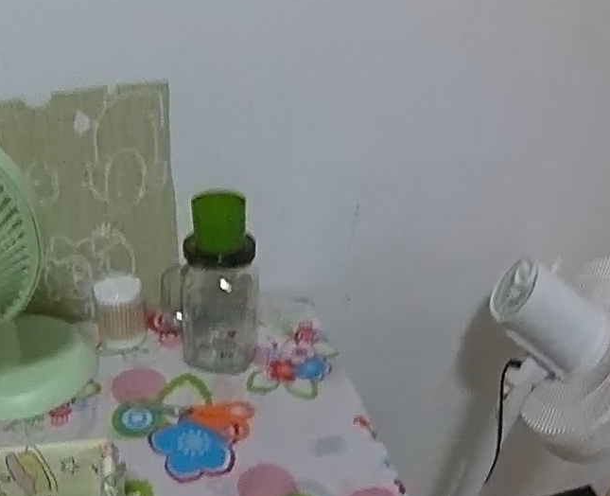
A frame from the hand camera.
distance from camera to point (353, 56) in centimetres? No need to be exact.
Answer:
66 cm
distance from camera to point (488, 361) in centimetres? No need to be exact.
Answer:
96 cm
distance from camera to point (148, 82) in centimetres? No need to be exact.
Answer:
60 cm
distance from camera to point (321, 237) in centimetres? No need to be exact.
Answer:
75 cm
